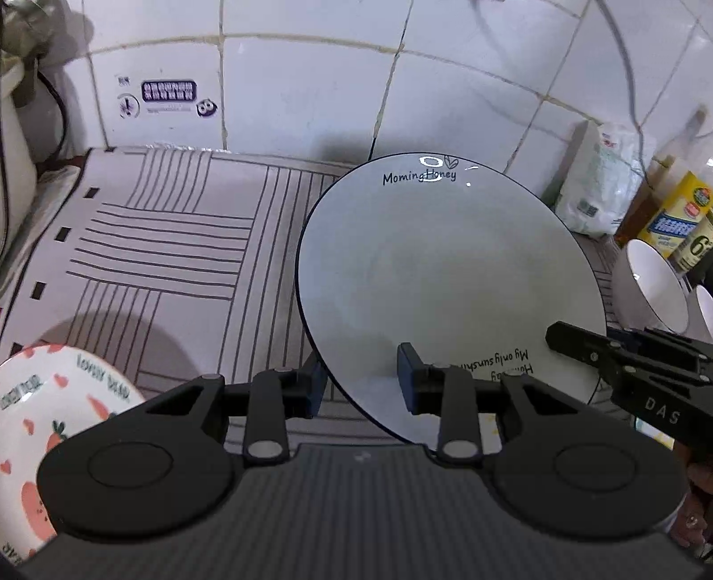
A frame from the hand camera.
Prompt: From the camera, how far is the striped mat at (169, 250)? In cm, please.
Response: 22.4 centimetres

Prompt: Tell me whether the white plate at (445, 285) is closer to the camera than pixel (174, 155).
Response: Yes

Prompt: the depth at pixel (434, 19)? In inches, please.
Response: 7.9 inches

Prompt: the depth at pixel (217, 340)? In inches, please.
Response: 7.7 inches

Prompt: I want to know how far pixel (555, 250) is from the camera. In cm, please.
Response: 20.2 centimetres

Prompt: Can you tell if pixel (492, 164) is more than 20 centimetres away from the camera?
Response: Yes

